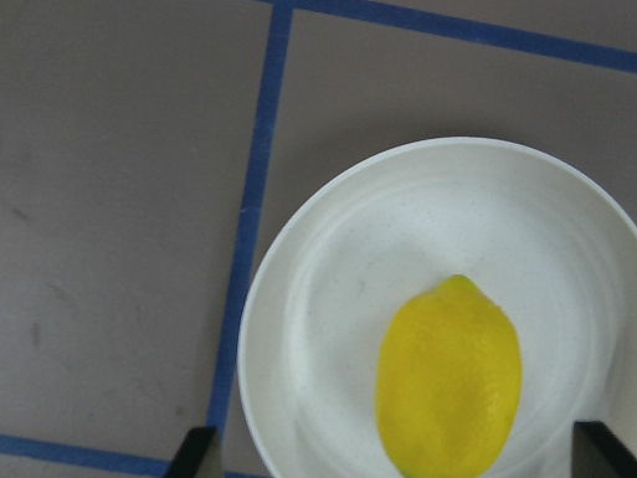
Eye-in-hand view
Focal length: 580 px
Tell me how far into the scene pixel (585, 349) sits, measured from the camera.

279 mm

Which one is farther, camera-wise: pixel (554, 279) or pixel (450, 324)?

Pixel (554, 279)

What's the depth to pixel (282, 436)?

273 mm

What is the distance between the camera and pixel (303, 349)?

281 mm

